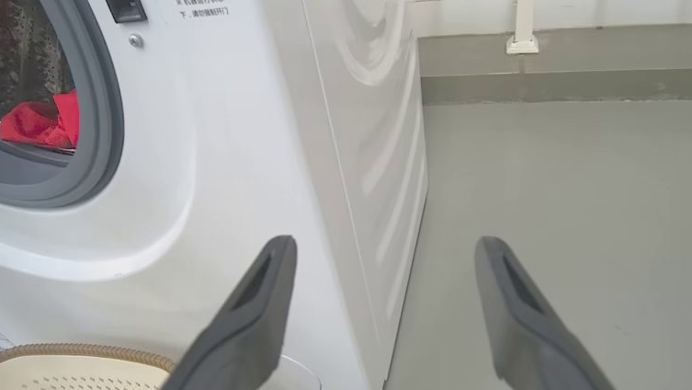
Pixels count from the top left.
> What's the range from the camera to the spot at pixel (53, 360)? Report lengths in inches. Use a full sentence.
The spot at pixel (53, 360) has a depth from the camera of 19.3 in.
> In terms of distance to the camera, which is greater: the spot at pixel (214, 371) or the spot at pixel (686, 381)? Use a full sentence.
When the spot at pixel (214, 371) and the spot at pixel (686, 381) are compared by camera distance, the farther is the spot at pixel (686, 381).
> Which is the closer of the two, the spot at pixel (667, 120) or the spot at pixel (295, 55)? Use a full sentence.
Weighing the spot at pixel (667, 120) against the spot at pixel (295, 55) for camera distance, the nearer is the spot at pixel (295, 55).
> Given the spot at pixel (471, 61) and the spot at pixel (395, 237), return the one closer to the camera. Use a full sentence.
Comparing how far the spot at pixel (471, 61) and the spot at pixel (395, 237) are from the camera, the nearer is the spot at pixel (395, 237).
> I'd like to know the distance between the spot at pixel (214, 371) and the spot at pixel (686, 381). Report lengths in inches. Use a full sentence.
The Euclidean distance from the spot at pixel (214, 371) to the spot at pixel (686, 381) measures 21.7 in.
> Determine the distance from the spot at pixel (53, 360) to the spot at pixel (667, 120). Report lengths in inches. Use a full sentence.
distance from the spot at pixel (53, 360) to the spot at pixel (667, 120) is roughly 38.9 in
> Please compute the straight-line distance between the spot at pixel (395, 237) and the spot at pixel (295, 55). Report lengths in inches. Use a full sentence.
A string stretched from the spot at pixel (395, 237) to the spot at pixel (295, 55) would measure 11.9 in.
